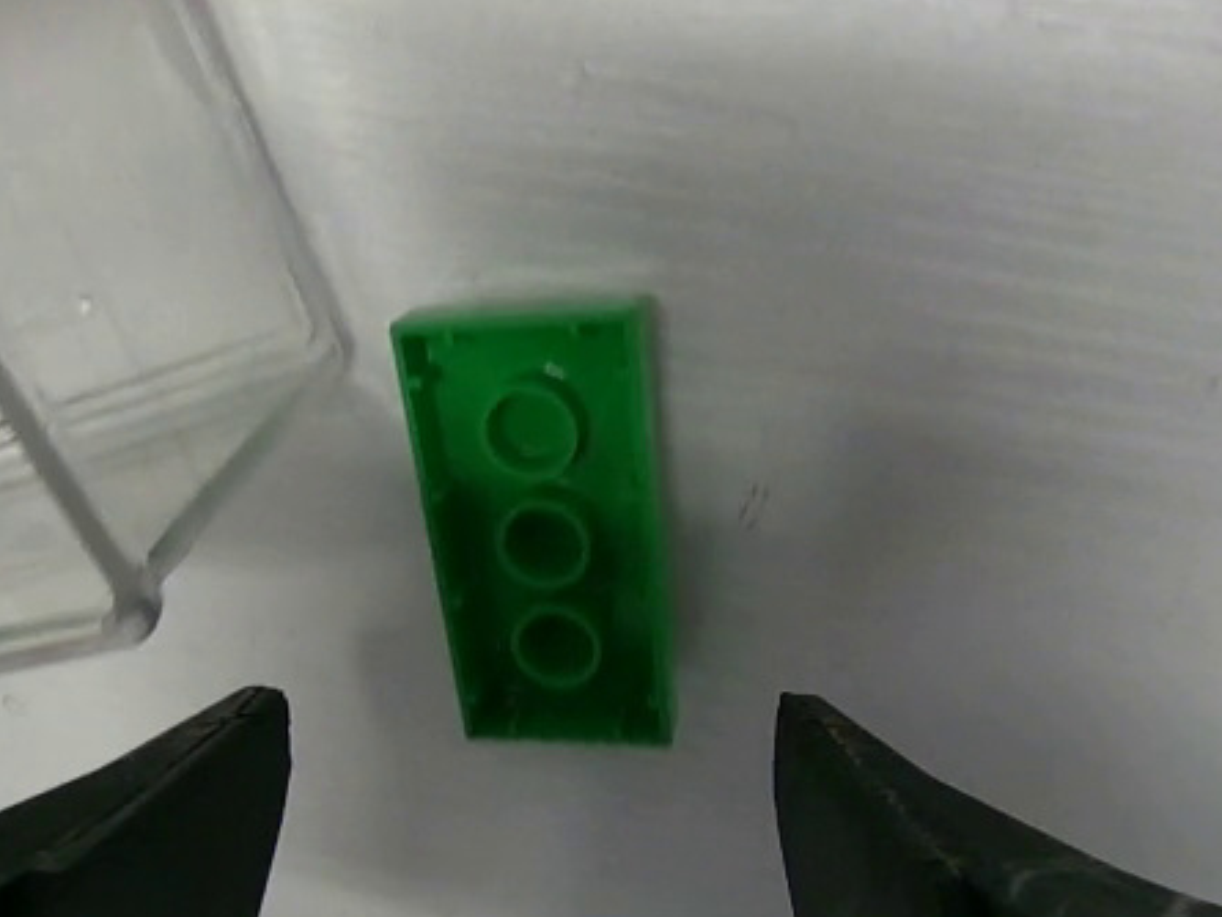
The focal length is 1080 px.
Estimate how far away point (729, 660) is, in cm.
16.3
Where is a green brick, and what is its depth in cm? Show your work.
Pixel: (525, 399)
Edge pixels: (429, 535), (659, 519)
Apparent size = sqrt((659 - 429)**2 + (535 - 519)**2) = 231 px
Physical size ~ 3.2 cm
Distance from the camera = focal length * physical size / apparent size = 1080 * 3.2 / 231 = 15.0 cm
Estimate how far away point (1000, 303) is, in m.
0.131
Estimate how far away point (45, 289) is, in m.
0.159
